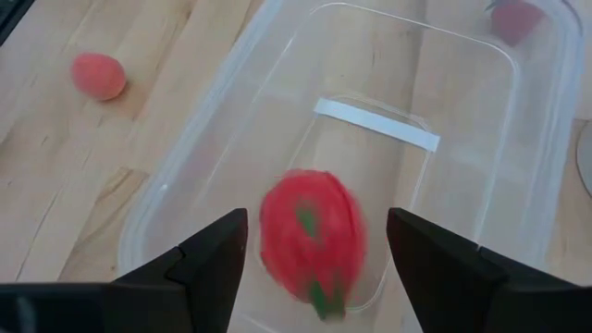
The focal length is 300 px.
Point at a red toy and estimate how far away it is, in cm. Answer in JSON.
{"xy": [97, 72], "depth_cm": 20.4}
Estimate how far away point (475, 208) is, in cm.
17.6
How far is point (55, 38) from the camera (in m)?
0.246
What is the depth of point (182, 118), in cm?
21.0
